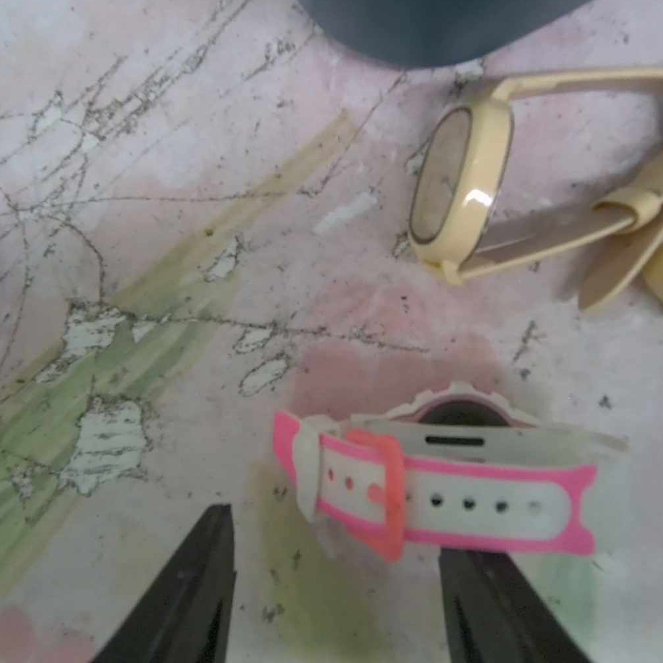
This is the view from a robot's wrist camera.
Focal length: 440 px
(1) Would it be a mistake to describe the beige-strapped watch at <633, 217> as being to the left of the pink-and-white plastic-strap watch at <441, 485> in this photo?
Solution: yes
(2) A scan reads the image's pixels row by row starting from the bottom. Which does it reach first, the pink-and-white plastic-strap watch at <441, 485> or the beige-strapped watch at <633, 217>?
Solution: the pink-and-white plastic-strap watch
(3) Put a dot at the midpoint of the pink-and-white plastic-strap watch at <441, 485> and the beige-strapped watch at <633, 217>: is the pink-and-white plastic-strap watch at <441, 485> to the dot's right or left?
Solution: left
